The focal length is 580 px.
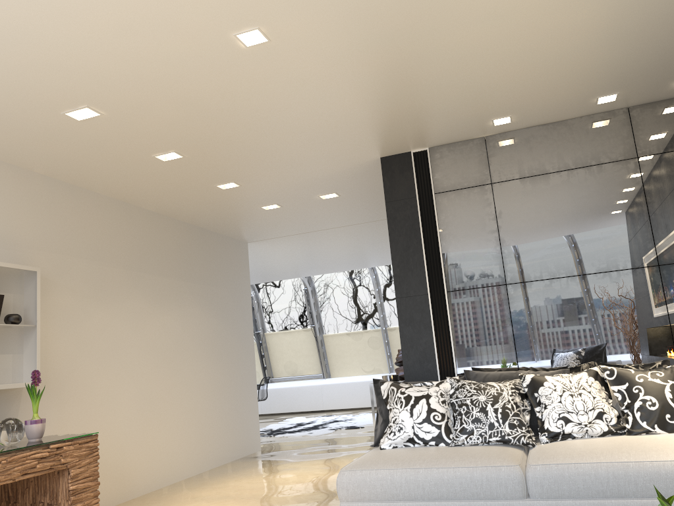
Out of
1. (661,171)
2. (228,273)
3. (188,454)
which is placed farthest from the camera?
(228,273)

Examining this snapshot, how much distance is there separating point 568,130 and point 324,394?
9.55m

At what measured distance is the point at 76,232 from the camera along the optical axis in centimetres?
532

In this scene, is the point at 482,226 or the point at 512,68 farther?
the point at 482,226

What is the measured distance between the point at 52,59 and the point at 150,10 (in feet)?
2.52

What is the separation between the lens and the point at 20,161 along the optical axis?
471 cm

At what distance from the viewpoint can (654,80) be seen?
4.29 metres

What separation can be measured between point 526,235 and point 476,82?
56.9 inches

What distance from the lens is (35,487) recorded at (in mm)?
3970

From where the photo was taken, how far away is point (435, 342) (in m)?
4.99

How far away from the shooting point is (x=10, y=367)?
4271mm

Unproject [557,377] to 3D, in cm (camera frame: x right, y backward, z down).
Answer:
(153, -406, 86)

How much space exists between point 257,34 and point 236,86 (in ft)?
2.05

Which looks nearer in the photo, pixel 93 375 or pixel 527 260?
pixel 527 260

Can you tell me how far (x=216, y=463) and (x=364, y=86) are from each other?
494 centimetres

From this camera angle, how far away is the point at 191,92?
3828mm

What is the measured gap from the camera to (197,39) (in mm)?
3232

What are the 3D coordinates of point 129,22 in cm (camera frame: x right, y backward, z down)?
(-107, -302, -119)

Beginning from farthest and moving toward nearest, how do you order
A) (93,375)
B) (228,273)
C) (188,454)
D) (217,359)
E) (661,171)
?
(228,273), (217,359), (188,454), (93,375), (661,171)

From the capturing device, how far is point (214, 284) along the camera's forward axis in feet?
24.5

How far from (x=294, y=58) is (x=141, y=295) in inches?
137

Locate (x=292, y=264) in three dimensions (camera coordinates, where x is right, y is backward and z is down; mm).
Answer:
(-810, -10717, 217)
